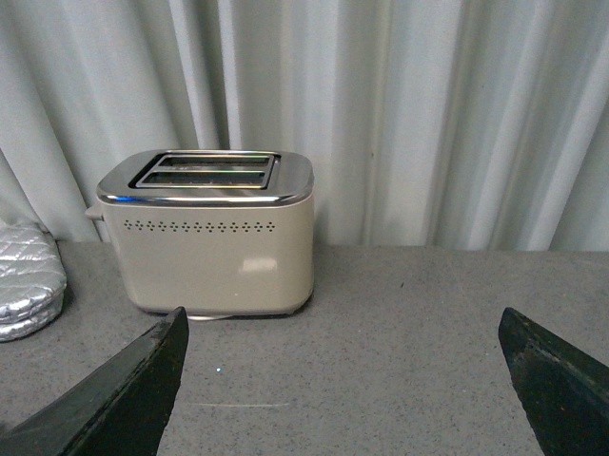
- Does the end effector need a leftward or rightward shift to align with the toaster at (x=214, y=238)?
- Left, no doubt.
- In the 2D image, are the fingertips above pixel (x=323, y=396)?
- Yes.
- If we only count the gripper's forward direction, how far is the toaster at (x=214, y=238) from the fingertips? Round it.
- Around 29 centimetres forward.
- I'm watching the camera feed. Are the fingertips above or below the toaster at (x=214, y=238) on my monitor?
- In the 2D image, the fingertips are below the toaster at (x=214, y=238).
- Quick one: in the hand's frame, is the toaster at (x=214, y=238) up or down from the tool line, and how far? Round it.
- It's 15 centimetres down.
